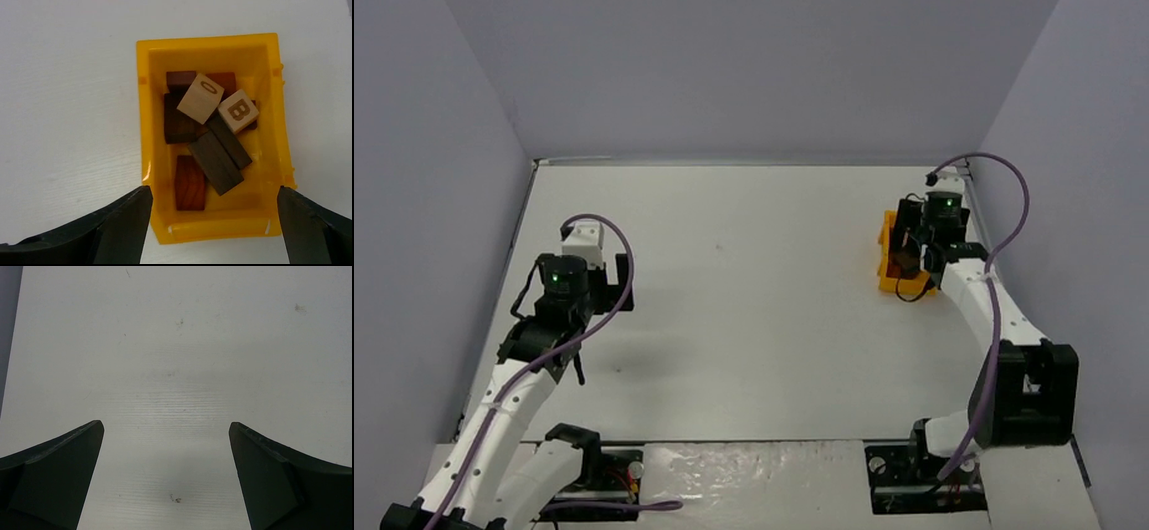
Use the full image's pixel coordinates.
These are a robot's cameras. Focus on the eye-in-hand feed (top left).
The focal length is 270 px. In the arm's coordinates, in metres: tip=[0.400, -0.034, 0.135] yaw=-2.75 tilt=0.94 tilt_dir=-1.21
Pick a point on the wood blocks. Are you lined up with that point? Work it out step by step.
Wood blocks: pixel (208, 139)
Going straight down, the gripper lands at: (210, 186)
Error right in the image: about -0.002 m
Error up in the image: about 0.044 m
Image right, in the arm's axes = (cos(yaw), sin(yaw)) = (cos(-2.75), sin(-2.75)) = (-0.924, -0.382)
Image up, in the arm's axes = (-sin(yaw), cos(yaw)) = (0.382, -0.924)
Move = error right * image right + error up * image up = -0.002 * (-0.924, -0.382) + 0.044 * (0.382, -0.924) = (0.019, -0.040) m
Goal = tip + move = (0.400, -0.034) + (0.019, -0.040) = (0.419, -0.074) m
Distance to move = sqrt(0.019^2 + (-0.040)^2) = 0.044 m
Lined up (within 0.02 m)? 0.044 >= 0.02, so no
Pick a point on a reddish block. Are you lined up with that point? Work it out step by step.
Reddish block: pixel (190, 186)
Going straight down, the gripper lands at: (210, 186)
Error right in the image: about -0.020 m
Error up in the image: about -0.001 m
Image right, in the arm's axes = (cos(yaw), sin(yaw)) = (cos(-2.75), sin(-2.75)) = (-0.924, -0.382)
Image up, in the arm's axes = (-sin(yaw), cos(yaw)) = (0.382, -0.924)
Move = error right * image right + error up * image up = -0.020 * (-0.924, -0.382) + (-0.001) * (0.382, -0.924) = (0.018, 0.009) m
Goal = tip + move = (0.400, -0.034) + (0.018, 0.009) = (0.418, -0.025) m
Distance to move = sqrt(0.018^2 + 0.009^2) = 0.02012 m
Lined up (within 0.02 m)? 0.02012 >= 0.02, so no
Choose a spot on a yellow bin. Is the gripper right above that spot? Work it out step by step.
Yellow bin: pixel (149, 129)
Going straight down, the gripper lands at: (210, 186)
Error right in the image: about -0.050 m
Error up in the image: about 0.047 m
Image right, in the arm's axes = (cos(yaw), sin(yaw)) = (cos(-2.75), sin(-2.75)) = (-0.924, -0.382)
Image up, in the arm's axes = (-sin(yaw), cos(yaw)) = (0.382, -0.924)
Move = error right * image right + error up * image up = -0.050 * (-0.924, -0.382) + 0.047 * (0.382, -0.924) = (0.064, -0.024) m
Goal = tip + move = (0.400, -0.034) + (0.064, -0.024) = (0.464, -0.058) m
Distance to move = sqrt(0.064^2 + (-0.024)^2) = 0.068 m
Lined up (within 0.02 m)? 0.068 >= 0.02, so no
